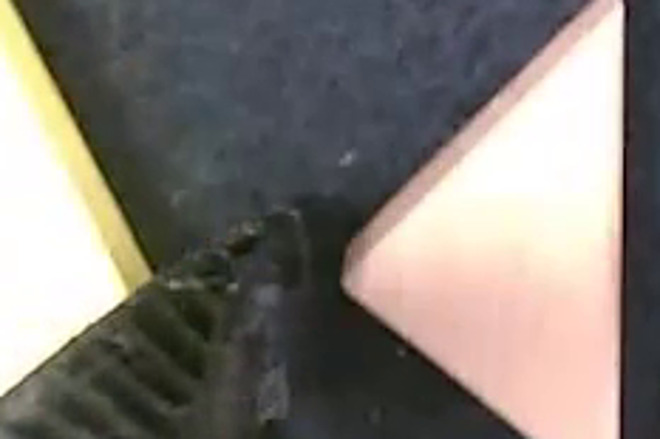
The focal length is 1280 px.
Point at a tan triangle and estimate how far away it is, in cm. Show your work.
Position in the image: (485, 264)
Endpoints: (355, 243), (621, 246)
Size in pixels = sqrt((621 - 355)^2 + (246 - 243)^2) = 266 px
True size ≈ 2.6 cm
Distance = focal length * true size / size in pixels = 1280 * 2.6 / 266 = 12.5 cm
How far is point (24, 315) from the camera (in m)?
0.125
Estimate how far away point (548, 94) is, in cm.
11.8
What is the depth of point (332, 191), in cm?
12.6
